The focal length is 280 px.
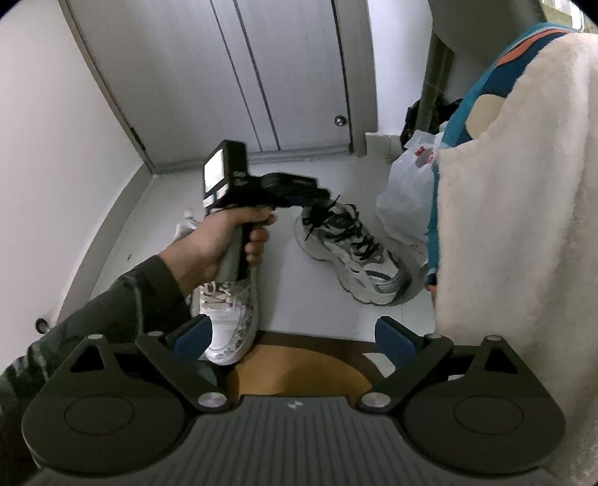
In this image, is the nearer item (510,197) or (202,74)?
(510,197)

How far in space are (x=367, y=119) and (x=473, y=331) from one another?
0.64 meters

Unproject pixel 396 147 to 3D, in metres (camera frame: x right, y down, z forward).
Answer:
(0.265, -0.284, 0.668)

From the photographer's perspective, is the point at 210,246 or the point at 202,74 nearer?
the point at 210,246

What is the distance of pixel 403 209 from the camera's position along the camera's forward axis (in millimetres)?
467

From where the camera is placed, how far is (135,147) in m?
0.79

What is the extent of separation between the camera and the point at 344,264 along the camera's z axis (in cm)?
49.7

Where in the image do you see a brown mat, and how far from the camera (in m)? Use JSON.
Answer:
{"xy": [299, 370], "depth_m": 0.447}

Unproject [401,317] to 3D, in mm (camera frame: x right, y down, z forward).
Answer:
(188, 112, 466)

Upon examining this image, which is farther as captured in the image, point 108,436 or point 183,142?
point 183,142

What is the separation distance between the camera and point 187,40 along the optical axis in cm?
48.2

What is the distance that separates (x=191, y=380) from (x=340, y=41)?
25.56 inches

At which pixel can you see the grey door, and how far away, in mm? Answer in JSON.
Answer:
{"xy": [280, 75], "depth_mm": 560}

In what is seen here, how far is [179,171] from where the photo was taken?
0.86 metres

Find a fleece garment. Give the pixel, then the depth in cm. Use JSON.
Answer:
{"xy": [523, 187], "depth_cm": 8.6}

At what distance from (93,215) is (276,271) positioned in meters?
0.59

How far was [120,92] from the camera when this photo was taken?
609 mm

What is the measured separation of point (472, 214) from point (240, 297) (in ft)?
1.39

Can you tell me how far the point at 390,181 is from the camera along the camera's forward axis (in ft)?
1.60

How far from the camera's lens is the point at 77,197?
0.59m
